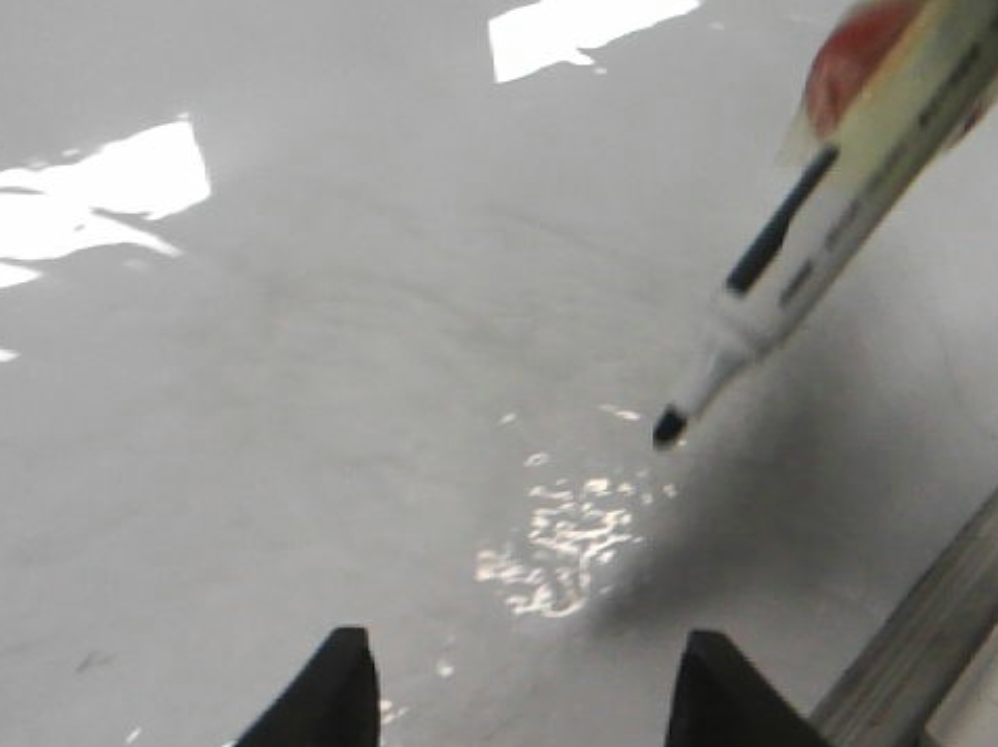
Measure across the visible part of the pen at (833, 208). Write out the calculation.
Real size ~ 1.4 cm
Edges: (797, 183), (867, 233)
Size in pixels = sqrt((867 - 797)**2 + (233 - 183)**2) = 86 px
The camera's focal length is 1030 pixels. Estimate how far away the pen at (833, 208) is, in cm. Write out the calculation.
Depth = focal length * real size / size in pixels = 1030 * 1.4 / 86 = 16.8 cm
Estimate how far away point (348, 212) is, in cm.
23.0
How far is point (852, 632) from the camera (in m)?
0.254
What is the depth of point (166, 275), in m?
0.203
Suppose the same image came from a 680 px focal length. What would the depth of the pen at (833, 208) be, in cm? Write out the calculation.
Depth = focal length * real size / size in pixels = 680 * 1.4 / 86 = 11.1 cm
